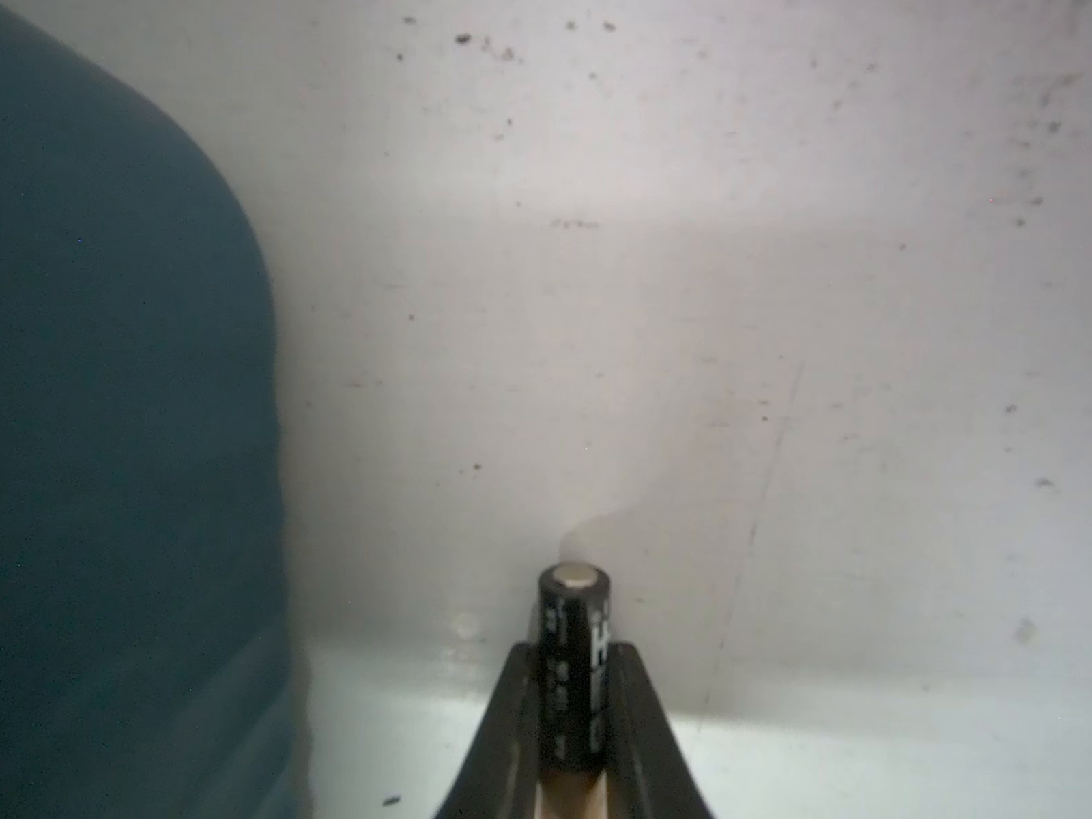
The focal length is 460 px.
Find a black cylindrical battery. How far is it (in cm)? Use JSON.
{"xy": [575, 584], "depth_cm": 8.3}
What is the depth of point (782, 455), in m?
0.089
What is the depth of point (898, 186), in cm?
8.1
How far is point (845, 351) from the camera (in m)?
0.085
